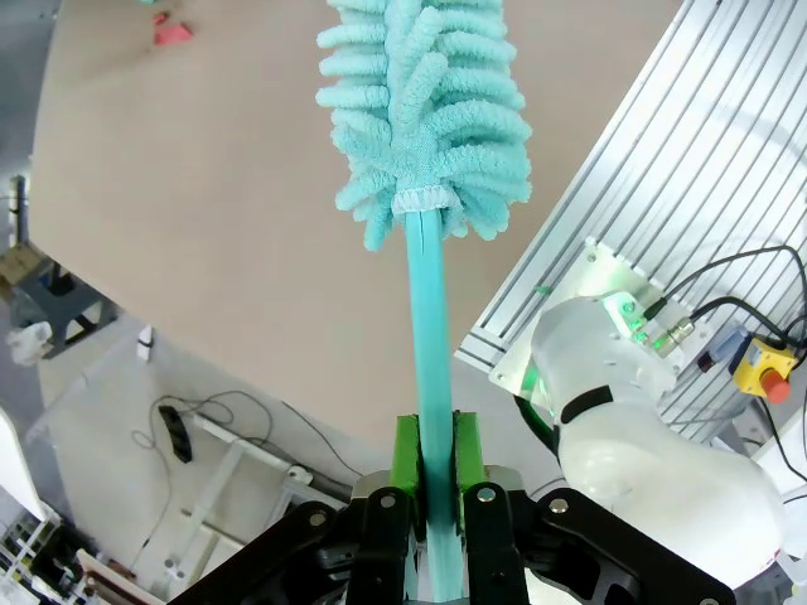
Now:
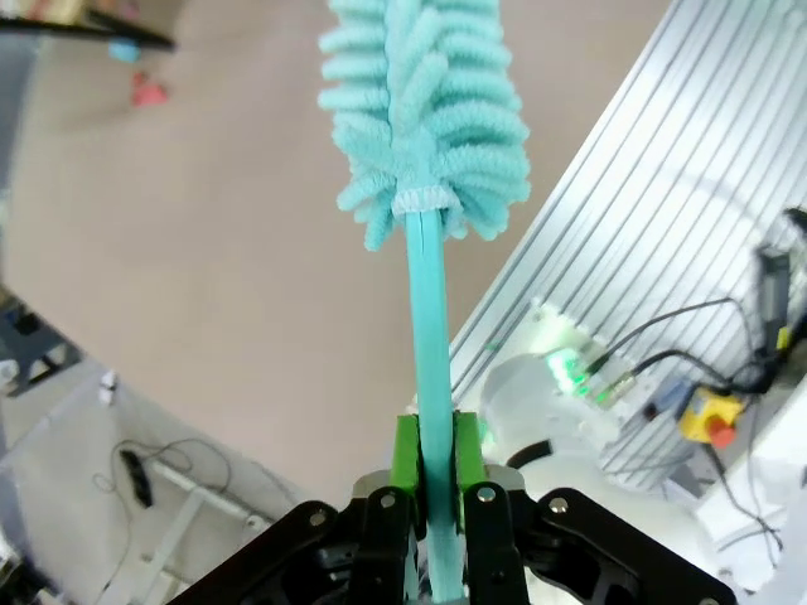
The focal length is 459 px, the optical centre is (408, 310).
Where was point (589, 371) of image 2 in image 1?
[646, 315]
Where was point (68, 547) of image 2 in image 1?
[108, 505]
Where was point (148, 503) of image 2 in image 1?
[187, 458]
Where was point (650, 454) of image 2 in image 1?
[703, 406]
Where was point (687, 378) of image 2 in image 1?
[743, 328]
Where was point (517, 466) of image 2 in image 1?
[572, 416]
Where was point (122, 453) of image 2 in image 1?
[161, 408]
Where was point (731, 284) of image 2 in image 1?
[789, 231]
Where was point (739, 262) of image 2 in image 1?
[796, 209]
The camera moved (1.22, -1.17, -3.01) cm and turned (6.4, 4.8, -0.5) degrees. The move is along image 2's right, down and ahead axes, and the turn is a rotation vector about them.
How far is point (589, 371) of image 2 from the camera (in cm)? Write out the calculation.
Match in image 1: (646, 315)
Lens distortion: too large to triangulate
Depth ≈ 56.2 cm
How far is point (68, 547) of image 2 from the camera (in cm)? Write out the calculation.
Match in image 1: (108, 505)
Lens distortion: too large to triangulate
Depth ≈ 228.5 cm
